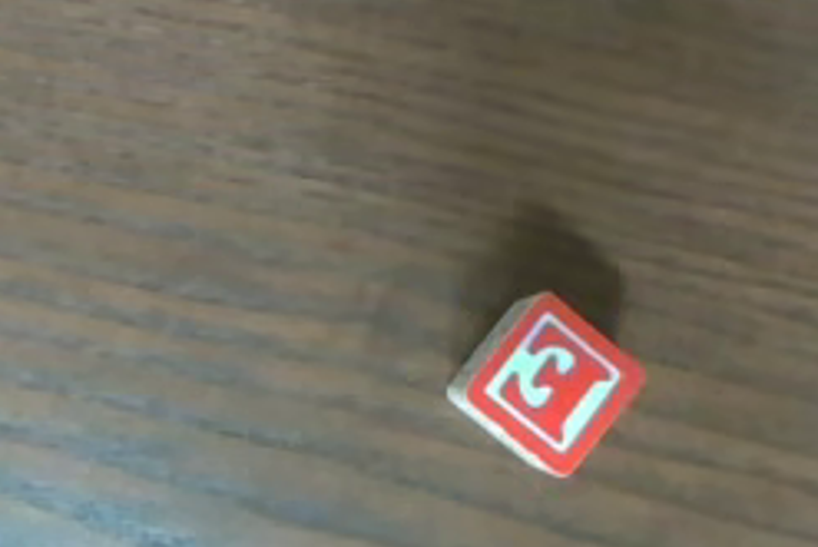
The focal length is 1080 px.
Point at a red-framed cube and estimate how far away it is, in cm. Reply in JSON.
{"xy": [551, 382], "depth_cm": 23.3}
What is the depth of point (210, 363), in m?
0.26
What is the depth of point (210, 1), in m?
0.26
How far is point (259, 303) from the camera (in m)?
0.26
